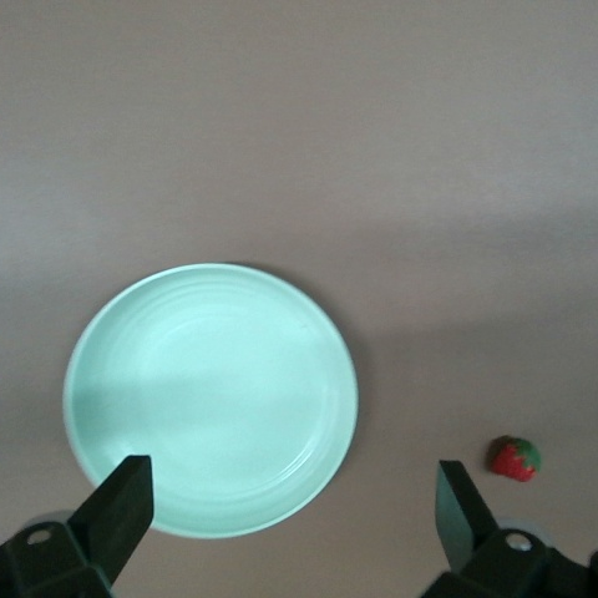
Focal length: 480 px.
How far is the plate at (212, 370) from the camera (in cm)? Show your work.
Physical span ~ 19.7 cm
Opposite edges: (97, 314), (327, 481)
Apparent span = sqrt((327 - 97)**2 + (481 - 314)**2) = 284 px
Depth = focal length * physical span / apparent span = 480 * 19.7 / 284 = 33.3 cm
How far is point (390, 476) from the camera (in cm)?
38.2
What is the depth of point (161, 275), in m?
0.316
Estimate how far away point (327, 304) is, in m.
0.356
